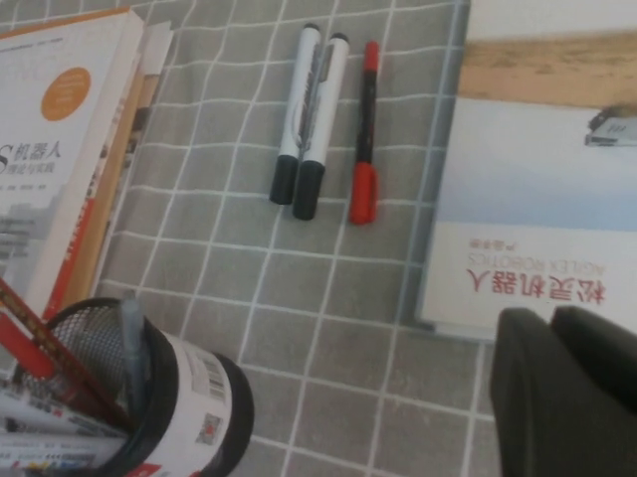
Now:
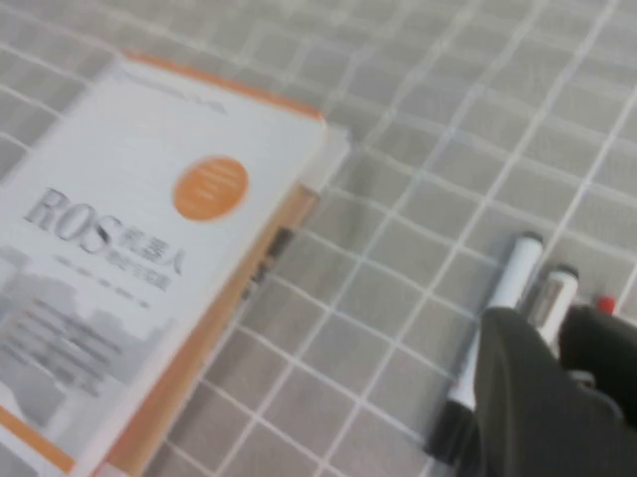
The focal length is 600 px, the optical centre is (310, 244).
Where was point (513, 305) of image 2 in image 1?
[305, 79]
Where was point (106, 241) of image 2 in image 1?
[5, 162]
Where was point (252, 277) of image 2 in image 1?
[127, 151]
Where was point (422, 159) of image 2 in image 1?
[227, 16]
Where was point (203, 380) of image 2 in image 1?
[113, 233]
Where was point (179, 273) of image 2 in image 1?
[59, 156]
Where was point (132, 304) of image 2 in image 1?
[34, 192]
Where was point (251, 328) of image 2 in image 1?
[137, 184]
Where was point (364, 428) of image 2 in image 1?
[231, 208]
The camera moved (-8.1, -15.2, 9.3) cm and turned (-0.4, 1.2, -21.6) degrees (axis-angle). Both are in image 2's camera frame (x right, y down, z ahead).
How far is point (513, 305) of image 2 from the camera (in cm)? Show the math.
Match in image 1: (305, 79)
Lens distortion: small
With the camera's turn undone = (305, 79) rotated by (0.4, -1.2, 21.6) degrees = (355, 82)
Parallax in y = 82 − 305 = -223 px
Pixels from centre = 82 − 244 = -162 px
Depth = (focal length × move down − pixels from centre × move ahead) / parallax = (600 × (-15.2) − (-162) × 9.3) / (-223) = (-9120 − (-1506.6)) / (-223) = -7613.4 / (-223) = 34.1 cm
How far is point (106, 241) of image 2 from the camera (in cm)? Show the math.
Match in image 1: (5, 162)
Lens distortion: small
With the camera's turn undone = (5, 162) rotated by (0.4, -1.2, 21.6) degrees = (42, 47)
Parallax in y = 47 − 241 = -194 px
Pixels from centre = 47 − 244 = -197 px
Depth = (focal length × move down − pixels from centre × move ahead) / parallax = (600 × (-15.2) − (-197) × 9.3) / (-194) = (-9120 − (-1832.1)) / (-194) = -7287.9 / (-194) = 37.6 cm
